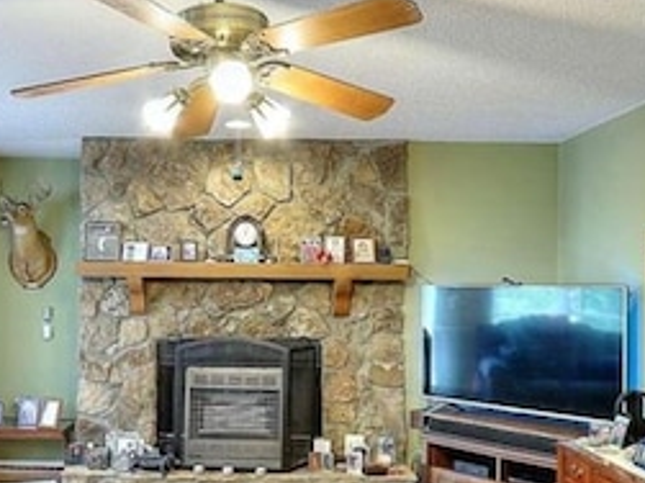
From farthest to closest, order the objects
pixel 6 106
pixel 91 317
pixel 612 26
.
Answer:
1. pixel 91 317
2. pixel 6 106
3. pixel 612 26

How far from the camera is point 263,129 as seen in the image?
2686 millimetres

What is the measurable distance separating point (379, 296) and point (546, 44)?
7.63 ft

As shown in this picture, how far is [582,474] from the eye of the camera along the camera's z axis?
11.7 feet

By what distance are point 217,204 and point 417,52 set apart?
7.27 ft

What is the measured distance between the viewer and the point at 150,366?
491 cm

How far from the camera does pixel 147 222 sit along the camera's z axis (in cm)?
499

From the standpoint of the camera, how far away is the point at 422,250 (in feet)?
17.0

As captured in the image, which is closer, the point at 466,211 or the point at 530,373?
the point at 530,373

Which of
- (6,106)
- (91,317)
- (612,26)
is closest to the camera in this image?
(612,26)

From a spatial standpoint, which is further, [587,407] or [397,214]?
[397,214]

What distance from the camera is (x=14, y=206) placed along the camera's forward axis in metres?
5.18

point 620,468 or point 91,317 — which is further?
point 91,317

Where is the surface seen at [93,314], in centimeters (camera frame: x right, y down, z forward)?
(-151, 48, 493)

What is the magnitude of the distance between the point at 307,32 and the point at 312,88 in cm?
53

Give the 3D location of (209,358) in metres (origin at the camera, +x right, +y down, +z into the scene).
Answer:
(-0.73, 0.75, 4.85)

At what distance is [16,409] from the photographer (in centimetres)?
523

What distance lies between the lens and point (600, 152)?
467 centimetres

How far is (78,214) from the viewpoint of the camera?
5.42m

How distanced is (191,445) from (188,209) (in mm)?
1515

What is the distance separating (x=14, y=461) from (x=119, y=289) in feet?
5.18

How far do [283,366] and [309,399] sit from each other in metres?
0.29

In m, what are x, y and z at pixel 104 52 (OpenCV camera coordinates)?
(-0.87, -0.74, 3.04)
